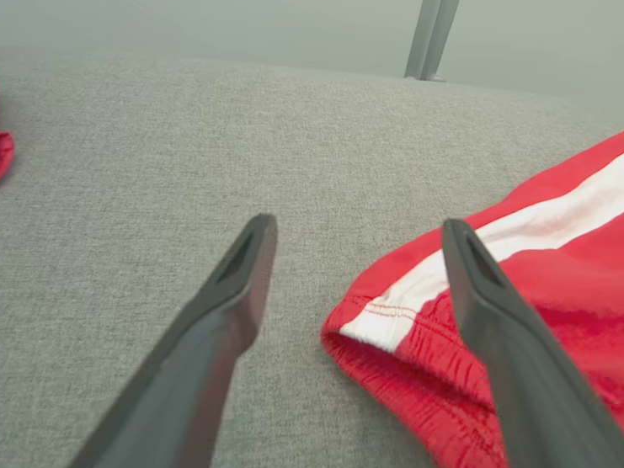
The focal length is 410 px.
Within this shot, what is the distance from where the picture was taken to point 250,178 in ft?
0.774

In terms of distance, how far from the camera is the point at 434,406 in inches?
5.45

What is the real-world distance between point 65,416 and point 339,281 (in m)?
0.115

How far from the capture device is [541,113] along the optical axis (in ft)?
1.191

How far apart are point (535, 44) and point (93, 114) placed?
70.4cm

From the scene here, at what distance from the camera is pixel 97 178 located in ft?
0.737

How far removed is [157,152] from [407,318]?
17.7cm

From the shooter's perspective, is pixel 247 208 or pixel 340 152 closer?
pixel 247 208

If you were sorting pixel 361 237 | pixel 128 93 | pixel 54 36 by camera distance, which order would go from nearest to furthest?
1. pixel 361 237
2. pixel 128 93
3. pixel 54 36

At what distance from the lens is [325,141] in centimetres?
27.3

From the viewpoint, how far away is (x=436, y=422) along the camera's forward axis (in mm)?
134

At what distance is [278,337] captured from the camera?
173mm

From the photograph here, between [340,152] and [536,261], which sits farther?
[340,152]

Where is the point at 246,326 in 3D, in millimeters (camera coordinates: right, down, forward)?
(-13, 18, 83)

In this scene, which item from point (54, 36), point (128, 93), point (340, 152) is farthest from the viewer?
point (54, 36)

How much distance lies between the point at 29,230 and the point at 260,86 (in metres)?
0.199

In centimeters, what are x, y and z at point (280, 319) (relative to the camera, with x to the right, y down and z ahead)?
(-1.3, 3.6, 17.8)

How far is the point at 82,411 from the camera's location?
0.488 feet

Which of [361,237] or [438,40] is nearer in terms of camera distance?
[361,237]

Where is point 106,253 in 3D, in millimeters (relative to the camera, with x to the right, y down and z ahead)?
(-93, 9, 192)

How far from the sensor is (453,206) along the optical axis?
237 millimetres

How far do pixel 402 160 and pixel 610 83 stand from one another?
0.727 m

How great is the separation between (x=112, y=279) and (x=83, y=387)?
0.046 m
